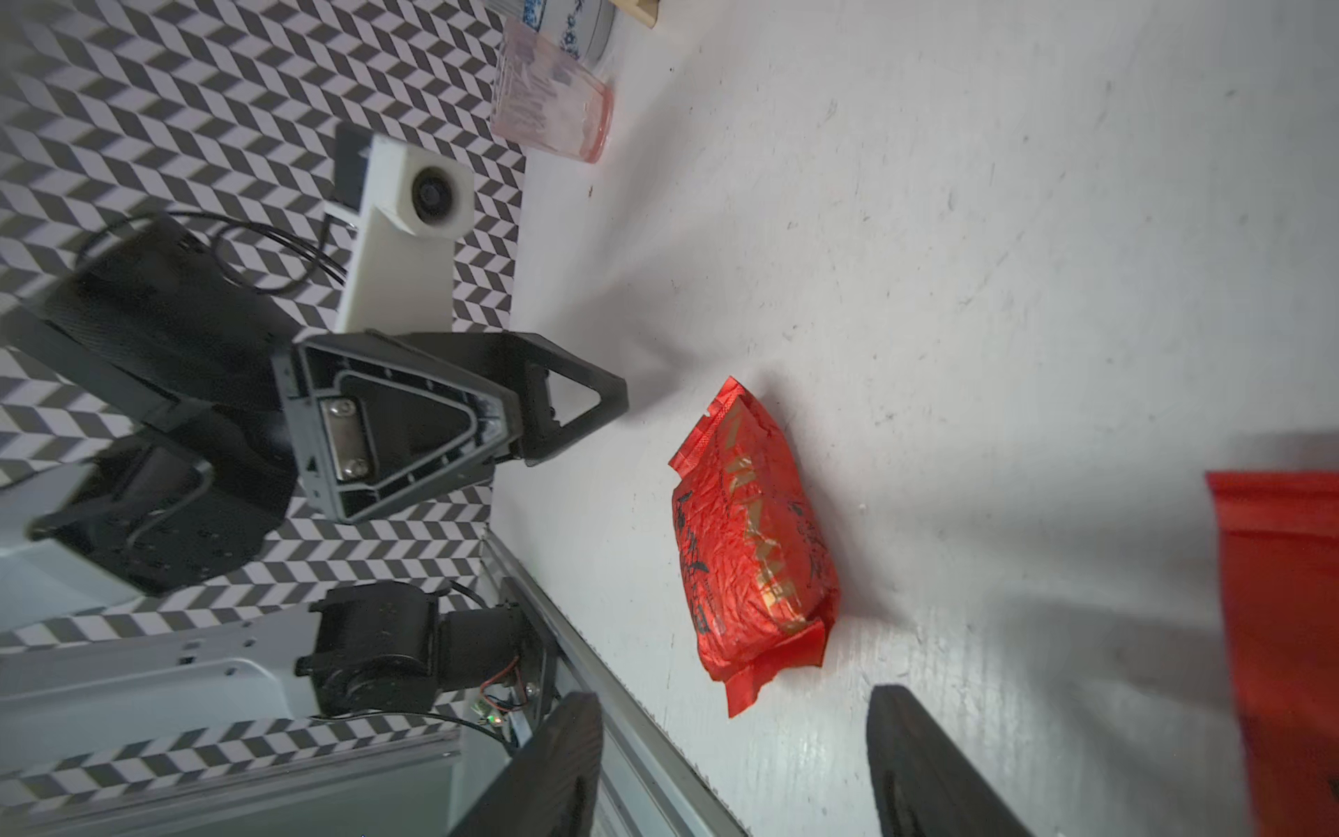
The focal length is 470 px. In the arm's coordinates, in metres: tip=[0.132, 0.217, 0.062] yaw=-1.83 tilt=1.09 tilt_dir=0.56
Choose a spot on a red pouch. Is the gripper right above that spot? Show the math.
Red pouch: pixel (755, 562)
Going straight down, the gripper lands at: (700, 702)
Error right in the image ≈ -0.011 m, ignoring height (the point only appears right of the landing spot because of the viewpoint)
Error up in the image ≈ 0.025 m
Image right, in the arm's axes = (cos(yaw), sin(yaw)) = (cos(-1.83), sin(-1.83)) = (-0.256, -0.967)
Image up, in the arm's axes = (-sin(yaw), cos(yaw)) = (0.967, -0.256)
Move = error right × image right + error up × image up = -0.011 × (-0.256, -0.967) + 0.025 × (0.967, -0.256) = (0.027, 0.004) m
Target = tip + move = (0.132, 0.217) + (0.027, 0.004) = (0.159, 0.221) m
Distance to move = √(0.027² + 0.004²) = 0.027 m
Lined up (within 0.02 m)? 0.027 ≥ 0.02, so no
